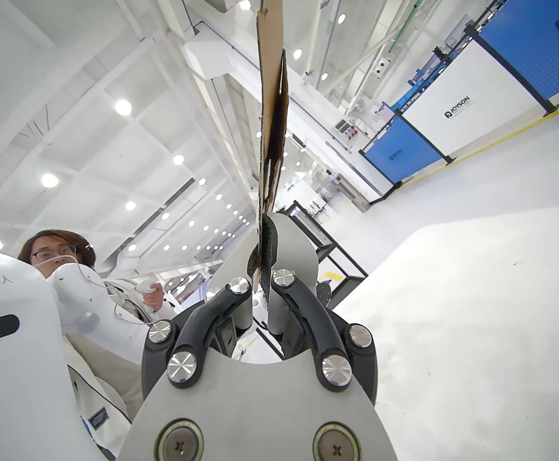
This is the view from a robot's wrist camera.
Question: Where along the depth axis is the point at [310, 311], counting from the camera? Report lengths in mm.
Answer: Depth: 76 mm.

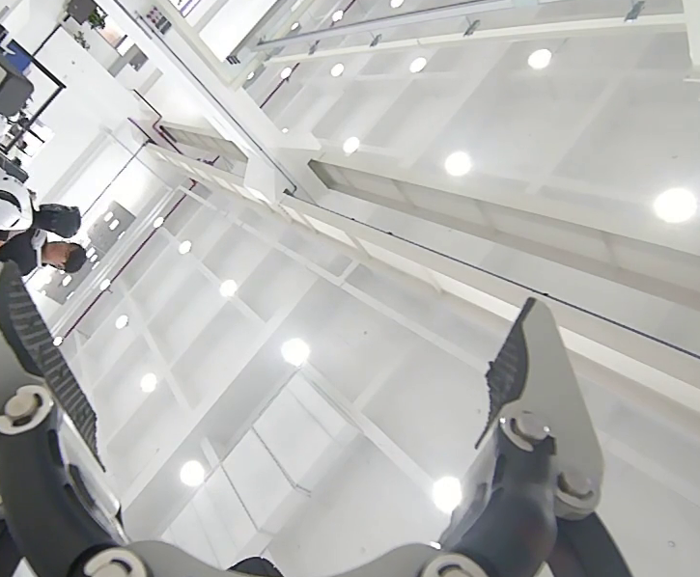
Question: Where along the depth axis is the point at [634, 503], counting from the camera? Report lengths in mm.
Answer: Depth: 3379 mm.

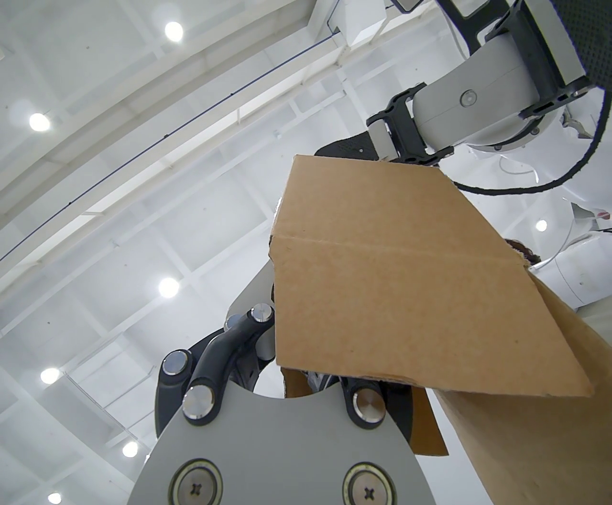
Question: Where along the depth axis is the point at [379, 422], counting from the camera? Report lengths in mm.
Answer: Depth: 57 mm.

